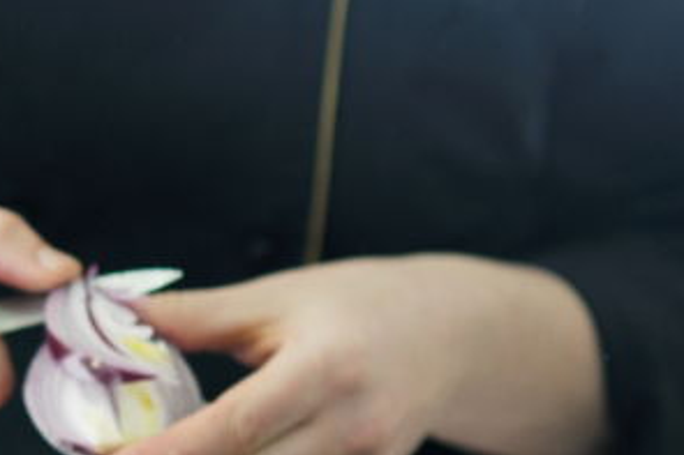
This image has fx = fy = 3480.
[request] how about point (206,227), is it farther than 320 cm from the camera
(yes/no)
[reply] No
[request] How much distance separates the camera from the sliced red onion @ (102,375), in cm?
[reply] 114 cm
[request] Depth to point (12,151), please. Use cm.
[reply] 129 cm
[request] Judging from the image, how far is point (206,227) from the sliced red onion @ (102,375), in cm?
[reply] 18 cm
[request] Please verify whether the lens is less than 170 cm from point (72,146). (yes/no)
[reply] Yes
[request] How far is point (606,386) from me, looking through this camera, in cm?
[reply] 126 cm
